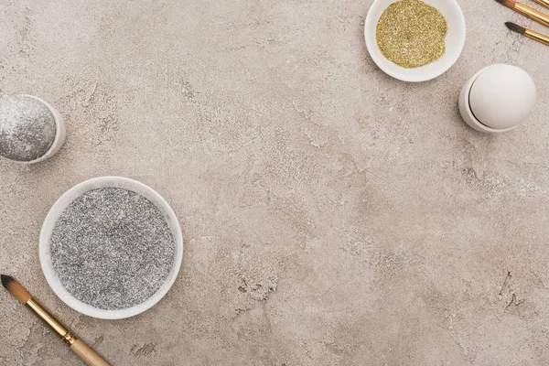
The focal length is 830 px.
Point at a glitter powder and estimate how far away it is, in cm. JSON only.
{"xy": [112, 248], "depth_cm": 55.5}
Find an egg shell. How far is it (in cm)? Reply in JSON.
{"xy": [502, 96], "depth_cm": 54.3}
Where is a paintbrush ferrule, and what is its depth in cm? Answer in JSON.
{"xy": [50, 321], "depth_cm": 55.4}
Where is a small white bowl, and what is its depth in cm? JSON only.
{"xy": [60, 209], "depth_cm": 54.8}
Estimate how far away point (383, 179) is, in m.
0.58
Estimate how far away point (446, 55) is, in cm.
57.7
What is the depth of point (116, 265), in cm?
55.6
